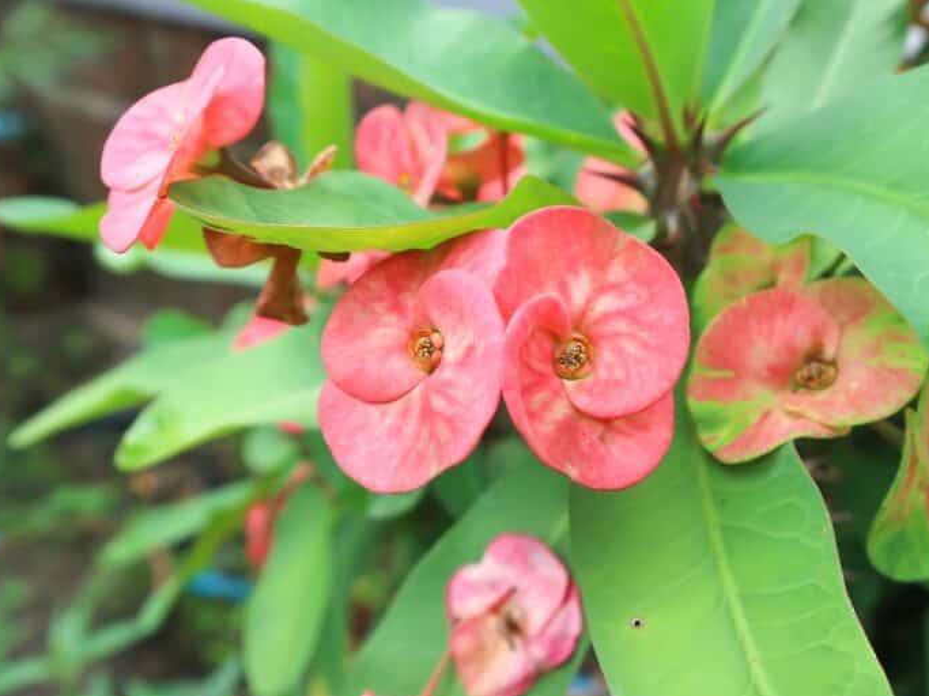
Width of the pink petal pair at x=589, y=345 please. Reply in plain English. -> Around 29 mm across.
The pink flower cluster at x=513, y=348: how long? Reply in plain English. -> around 58 mm
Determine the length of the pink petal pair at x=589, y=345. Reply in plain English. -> around 44 mm
